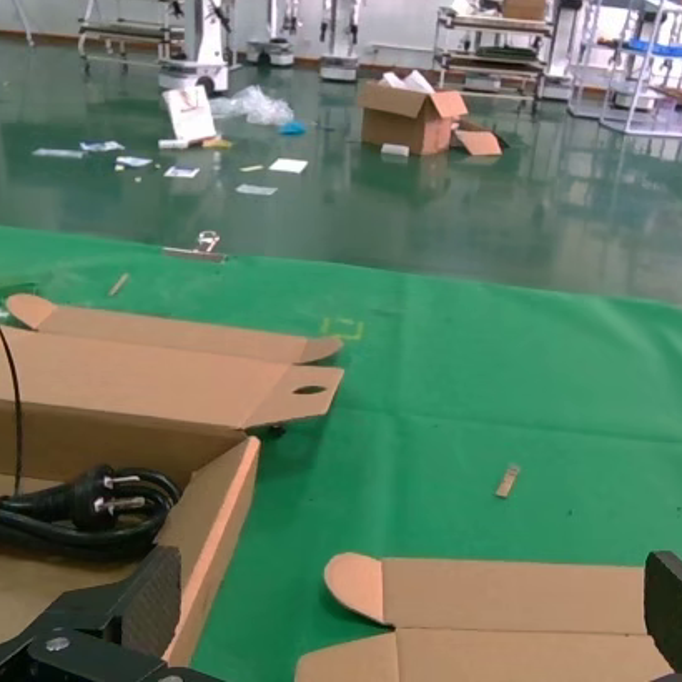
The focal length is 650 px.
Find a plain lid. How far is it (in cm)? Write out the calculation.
Position in the image: (88, 323)
Opposite edges: (9, 309), (333, 355)
Apparent size = sqrt((333 - 9)^2 + (355 - 309)^2) = 327 px
Real size ≈ 29.2 cm
Distance = focal length * real size / apparent size = 650 * 29.2 / 327 = 58.0 cm
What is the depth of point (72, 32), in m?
6.157
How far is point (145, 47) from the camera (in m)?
6.204
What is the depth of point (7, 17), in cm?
616.3
